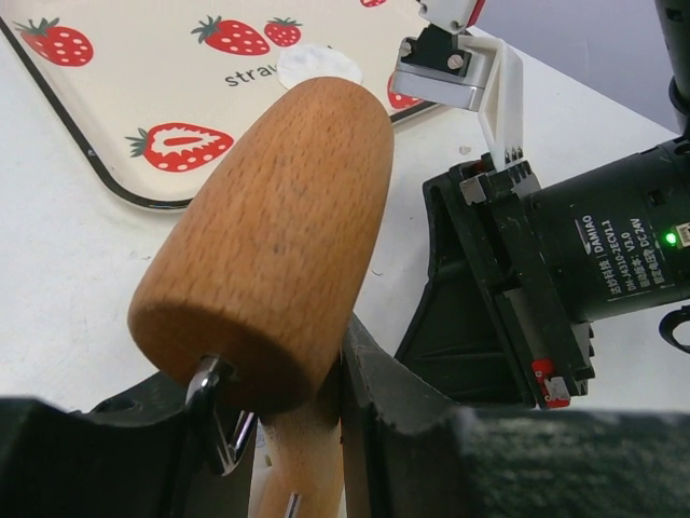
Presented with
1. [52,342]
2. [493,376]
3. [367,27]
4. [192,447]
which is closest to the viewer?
[192,447]

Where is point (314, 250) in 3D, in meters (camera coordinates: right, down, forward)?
(-0.005, -0.001, 0.074)

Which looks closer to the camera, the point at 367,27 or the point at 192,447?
the point at 192,447

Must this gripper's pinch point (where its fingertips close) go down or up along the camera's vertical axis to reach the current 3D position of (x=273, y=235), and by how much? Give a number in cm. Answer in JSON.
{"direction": "up", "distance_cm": 2.2}

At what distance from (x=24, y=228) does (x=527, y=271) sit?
265 millimetres

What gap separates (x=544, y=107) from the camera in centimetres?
43.3

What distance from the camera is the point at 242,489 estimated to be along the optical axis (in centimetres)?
10.2

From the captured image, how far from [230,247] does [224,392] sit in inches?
1.09

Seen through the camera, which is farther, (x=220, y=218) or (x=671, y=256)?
(x=671, y=256)

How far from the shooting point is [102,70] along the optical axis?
1.090 ft

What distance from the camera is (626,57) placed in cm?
48.1

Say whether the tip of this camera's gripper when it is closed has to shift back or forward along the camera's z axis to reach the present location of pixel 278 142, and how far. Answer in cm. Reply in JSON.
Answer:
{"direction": "back", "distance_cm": 6.5}

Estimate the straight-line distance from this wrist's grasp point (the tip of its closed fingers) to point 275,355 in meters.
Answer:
0.080

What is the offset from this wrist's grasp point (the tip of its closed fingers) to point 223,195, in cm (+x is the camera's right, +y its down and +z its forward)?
(-0.5, -2.9, -7.2)

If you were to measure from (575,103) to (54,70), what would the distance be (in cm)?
44.1

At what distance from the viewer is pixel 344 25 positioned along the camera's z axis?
43.2 centimetres

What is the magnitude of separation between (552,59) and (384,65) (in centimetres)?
22.1

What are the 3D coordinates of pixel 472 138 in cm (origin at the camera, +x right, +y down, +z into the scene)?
(10.3, -9.7, 38.7)

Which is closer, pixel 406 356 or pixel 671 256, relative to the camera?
pixel 671 256

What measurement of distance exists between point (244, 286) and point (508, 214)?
0.408 ft

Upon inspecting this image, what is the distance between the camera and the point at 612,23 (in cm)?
46.9

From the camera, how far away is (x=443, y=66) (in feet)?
0.594

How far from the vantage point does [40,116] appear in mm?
302

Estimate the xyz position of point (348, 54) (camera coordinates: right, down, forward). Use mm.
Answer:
(3, -178, 408)

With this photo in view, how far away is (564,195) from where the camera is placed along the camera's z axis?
0.575ft

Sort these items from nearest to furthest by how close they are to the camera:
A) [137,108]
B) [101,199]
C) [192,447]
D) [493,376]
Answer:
[192,447] → [493,376] → [101,199] → [137,108]

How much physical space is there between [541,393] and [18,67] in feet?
1.279
